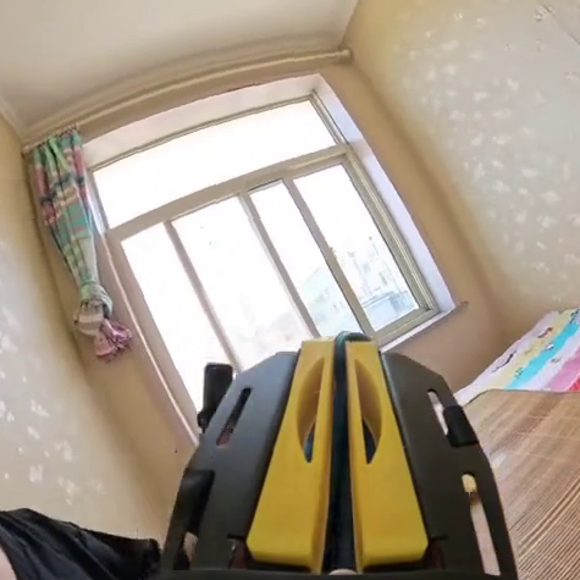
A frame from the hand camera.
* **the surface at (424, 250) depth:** 2.0 m.
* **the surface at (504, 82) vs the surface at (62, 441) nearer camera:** The surface at (62, 441).
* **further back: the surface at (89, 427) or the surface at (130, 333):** The surface at (130, 333).
